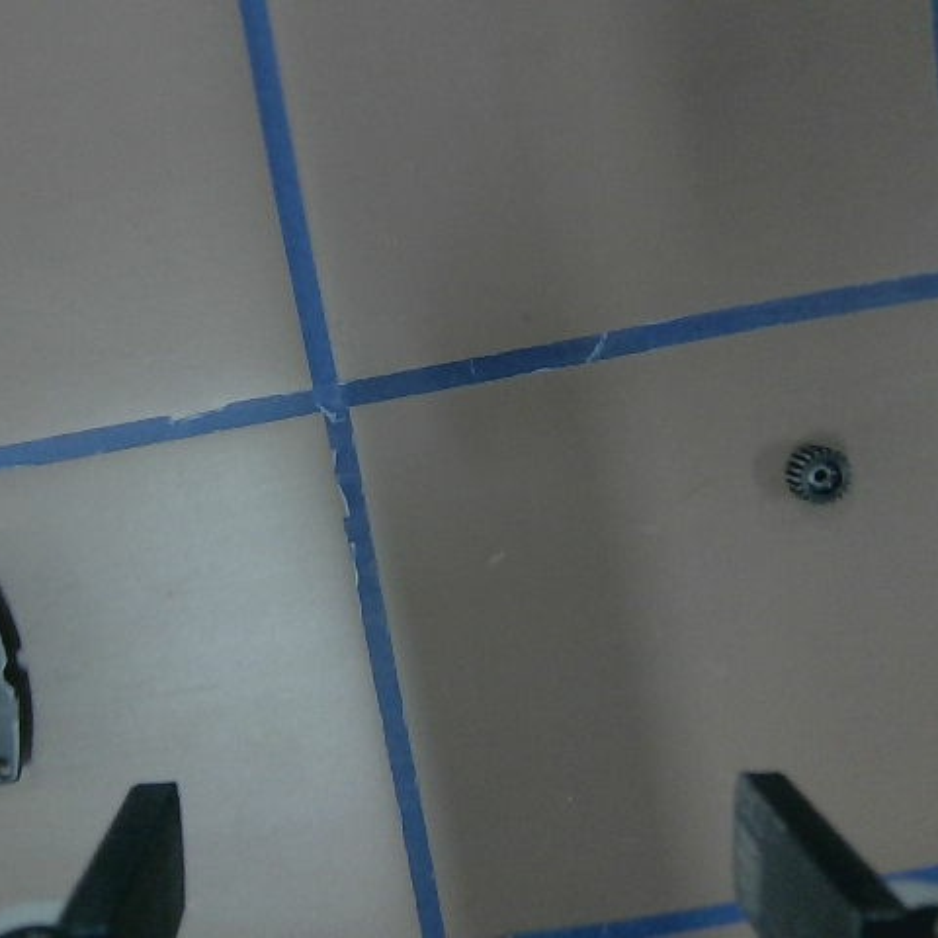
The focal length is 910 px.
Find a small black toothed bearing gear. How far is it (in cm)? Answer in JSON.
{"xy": [815, 473], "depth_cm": 34.7}
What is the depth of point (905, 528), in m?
0.35
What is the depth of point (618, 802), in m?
0.37
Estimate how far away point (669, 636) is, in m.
0.36
